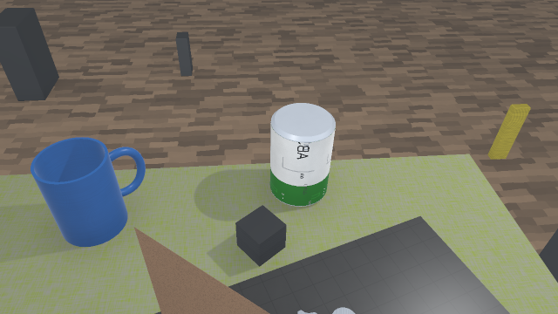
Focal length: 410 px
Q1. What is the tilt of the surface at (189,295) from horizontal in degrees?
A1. 90

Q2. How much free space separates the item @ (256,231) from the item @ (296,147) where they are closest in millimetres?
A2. 44

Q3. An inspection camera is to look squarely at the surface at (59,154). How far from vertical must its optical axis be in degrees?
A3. 90

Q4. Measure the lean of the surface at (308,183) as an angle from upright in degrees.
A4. 0

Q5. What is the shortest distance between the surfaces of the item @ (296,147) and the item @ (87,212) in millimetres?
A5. 150

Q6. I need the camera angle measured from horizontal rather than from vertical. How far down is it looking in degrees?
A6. 41

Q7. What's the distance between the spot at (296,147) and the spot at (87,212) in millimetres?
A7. 230

